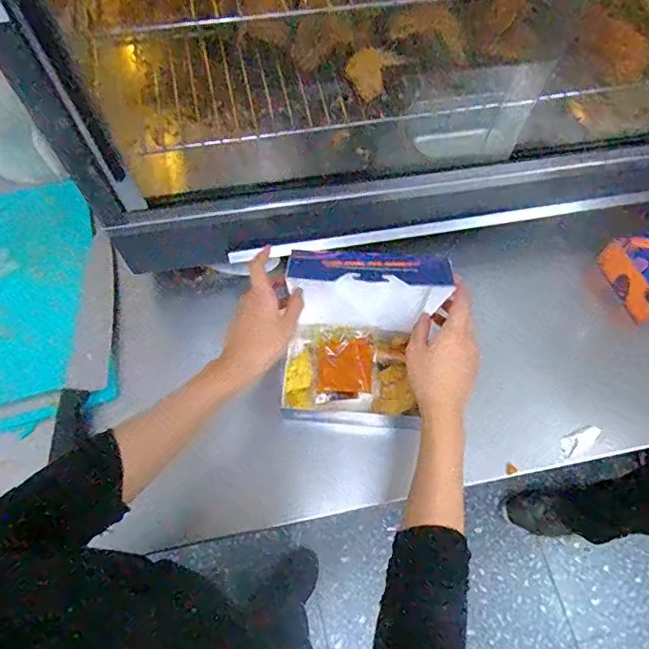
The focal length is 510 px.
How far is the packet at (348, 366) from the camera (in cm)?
61.2
